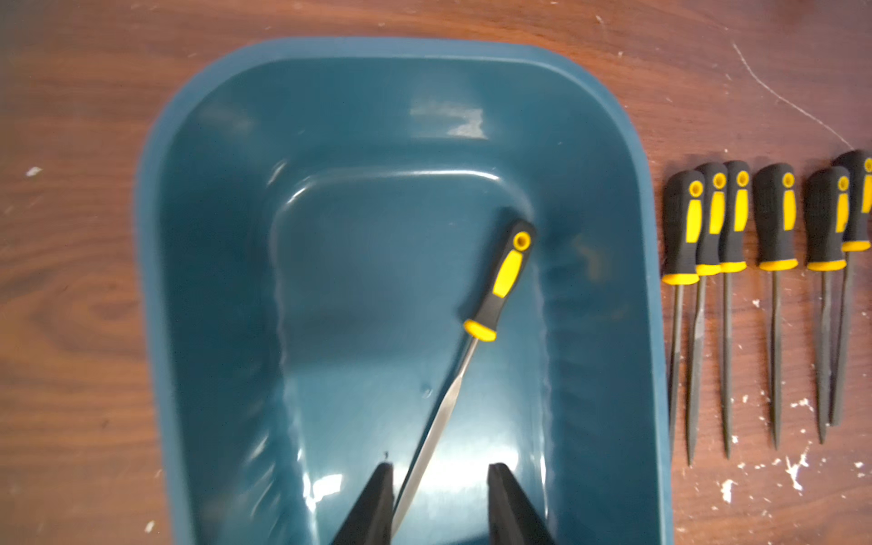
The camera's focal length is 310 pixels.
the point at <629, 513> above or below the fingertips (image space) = below
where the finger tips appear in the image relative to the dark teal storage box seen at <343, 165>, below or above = below
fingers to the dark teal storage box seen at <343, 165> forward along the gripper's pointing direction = 97 millimetres
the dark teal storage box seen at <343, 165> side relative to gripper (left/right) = left
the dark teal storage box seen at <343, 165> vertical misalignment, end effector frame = 73 millimetres up
